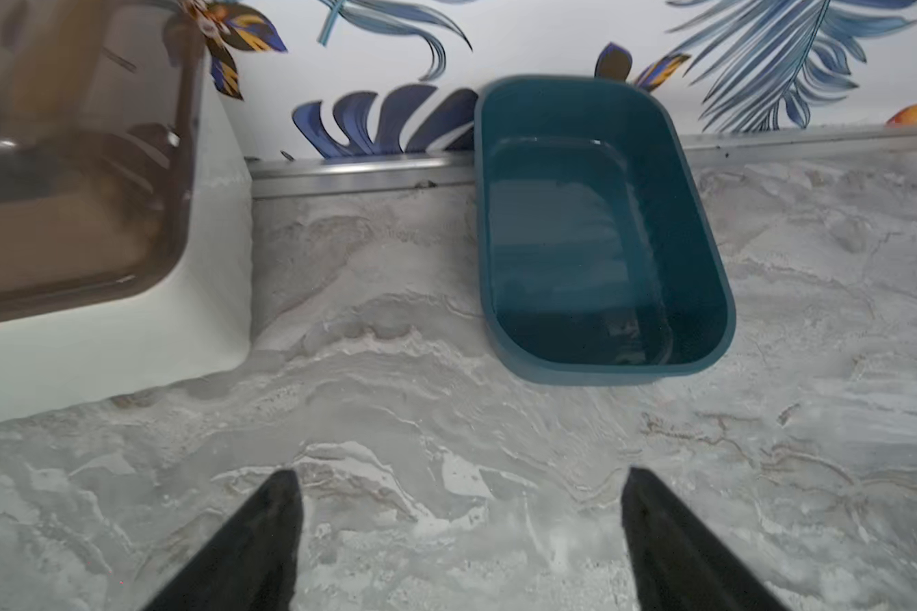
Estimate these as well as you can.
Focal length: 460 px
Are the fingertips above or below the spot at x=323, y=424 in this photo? below
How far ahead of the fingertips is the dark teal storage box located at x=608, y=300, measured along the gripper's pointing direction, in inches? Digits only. 9.5
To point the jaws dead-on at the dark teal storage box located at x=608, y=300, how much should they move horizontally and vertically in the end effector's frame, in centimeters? right 11.3, down 11.7
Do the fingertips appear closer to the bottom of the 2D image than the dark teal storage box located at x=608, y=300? yes
